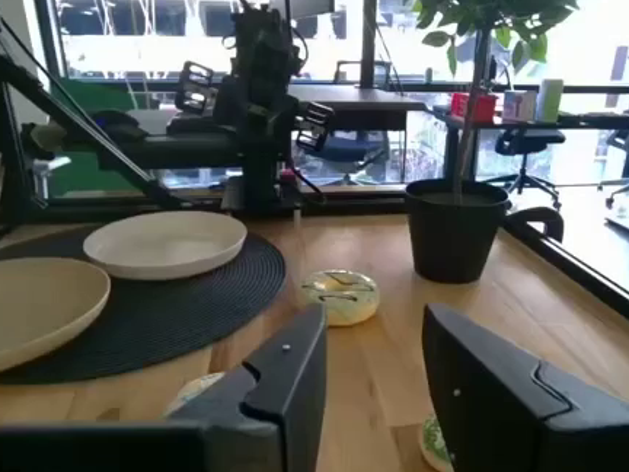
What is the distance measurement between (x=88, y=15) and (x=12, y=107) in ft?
9.496

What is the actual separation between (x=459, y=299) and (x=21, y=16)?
3191 millimetres

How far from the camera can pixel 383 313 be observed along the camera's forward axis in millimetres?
473

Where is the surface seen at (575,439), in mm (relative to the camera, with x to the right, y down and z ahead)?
(28, 22, 49)

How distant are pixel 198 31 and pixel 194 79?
292.3 centimetres

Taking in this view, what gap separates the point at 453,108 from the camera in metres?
2.628

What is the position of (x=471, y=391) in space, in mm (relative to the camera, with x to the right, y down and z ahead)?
(26, 25, 76)

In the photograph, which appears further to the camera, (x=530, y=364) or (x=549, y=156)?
(x=549, y=156)

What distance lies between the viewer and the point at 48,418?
0.335 meters

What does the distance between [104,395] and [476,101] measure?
0.452 metres

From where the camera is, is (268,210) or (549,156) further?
(549,156)

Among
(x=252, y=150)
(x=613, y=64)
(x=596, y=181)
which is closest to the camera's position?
(x=252, y=150)

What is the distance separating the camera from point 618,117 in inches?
102.48

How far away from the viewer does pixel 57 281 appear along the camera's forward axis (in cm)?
49.0

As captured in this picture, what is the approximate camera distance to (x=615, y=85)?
350.7cm

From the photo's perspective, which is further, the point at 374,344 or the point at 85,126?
the point at 85,126

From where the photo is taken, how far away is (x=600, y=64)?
11.462 feet

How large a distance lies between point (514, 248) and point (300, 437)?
0.633 meters

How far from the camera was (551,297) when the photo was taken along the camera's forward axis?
0.506m

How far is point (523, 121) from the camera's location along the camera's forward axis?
2506 millimetres

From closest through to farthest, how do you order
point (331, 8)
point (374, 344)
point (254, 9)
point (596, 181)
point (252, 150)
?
point (374, 344) → point (254, 9) → point (252, 150) → point (331, 8) → point (596, 181)

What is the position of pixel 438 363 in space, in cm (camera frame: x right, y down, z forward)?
(2.5, 2.5, 9.2)

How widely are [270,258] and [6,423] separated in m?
0.323
